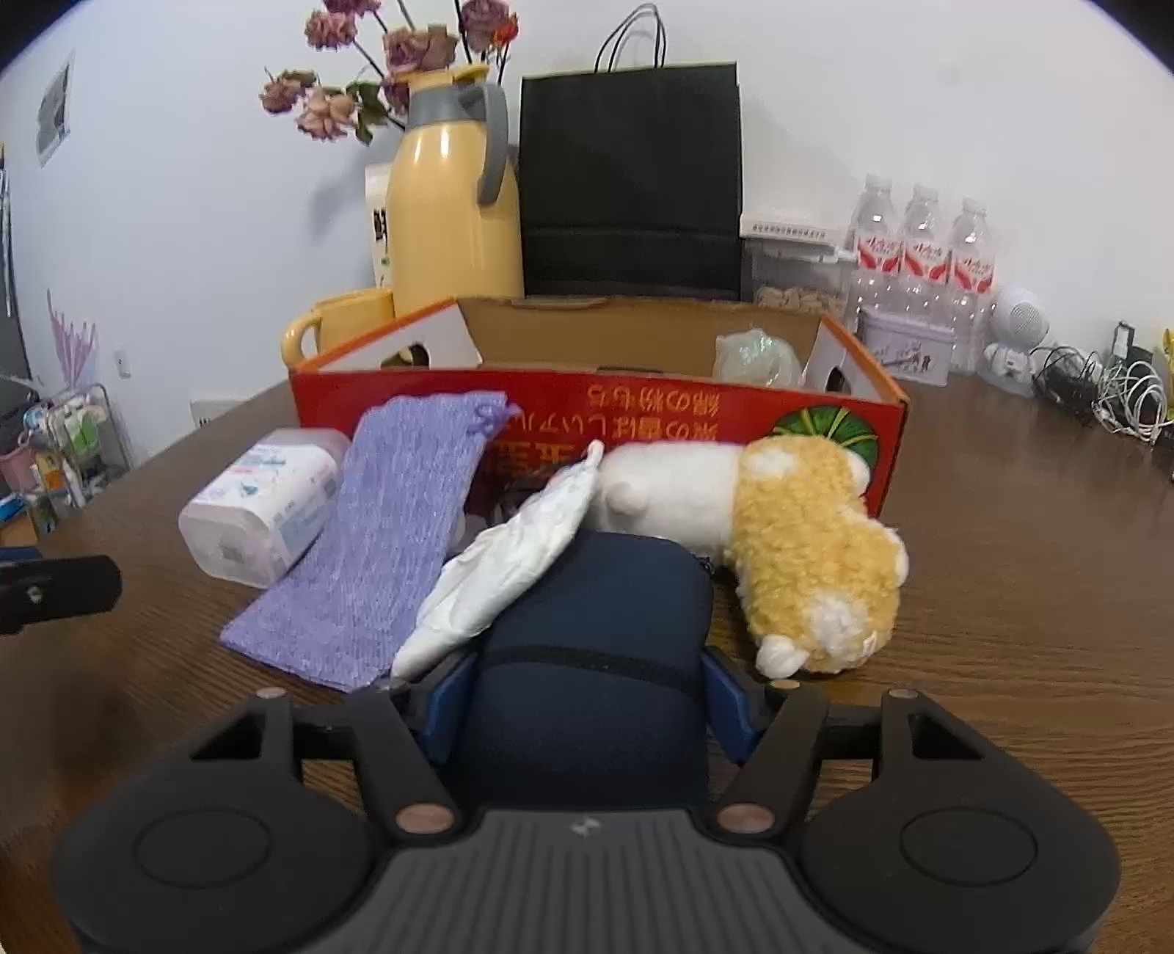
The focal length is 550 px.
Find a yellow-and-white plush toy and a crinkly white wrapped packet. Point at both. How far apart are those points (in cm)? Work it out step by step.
Yellow-and-white plush toy: pixel (800, 558), depth: about 16.1 cm
Crinkly white wrapped packet: pixel (507, 566), depth: about 14.4 cm
Difference across the image: about 8.8 cm
Depth difference = 16.1 - 14.4 = 1.7 cm
Distance = sqrt(difference across the image^2 + depth difference^2) = sqrt(8.8^2 + 1.7^2) = 9.0 cm
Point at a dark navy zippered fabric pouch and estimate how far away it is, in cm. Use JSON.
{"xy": [595, 624], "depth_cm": 13.4}
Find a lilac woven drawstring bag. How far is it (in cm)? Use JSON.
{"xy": [389, 529], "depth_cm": 21.0}
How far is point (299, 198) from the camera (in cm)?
72.8
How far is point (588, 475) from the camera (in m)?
0.166
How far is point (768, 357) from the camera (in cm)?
35.3
